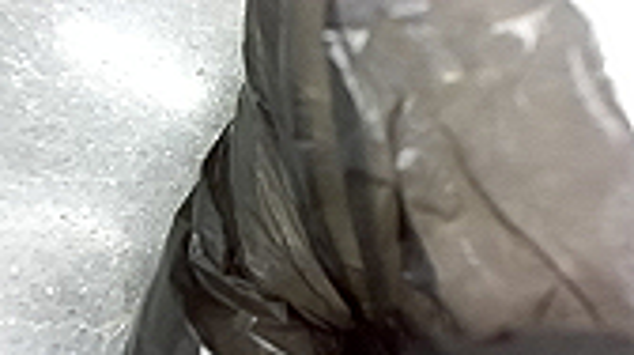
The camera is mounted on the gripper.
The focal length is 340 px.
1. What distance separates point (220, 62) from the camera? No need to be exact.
I'd estimate 16cm.
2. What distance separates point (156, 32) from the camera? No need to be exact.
I'd estimate 15cm.
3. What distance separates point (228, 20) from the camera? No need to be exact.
I'd estimate 17cm.
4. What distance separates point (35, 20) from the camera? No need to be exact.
I'd estimate 14cm.
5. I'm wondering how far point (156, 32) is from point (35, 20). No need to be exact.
The distance is about 4cm.
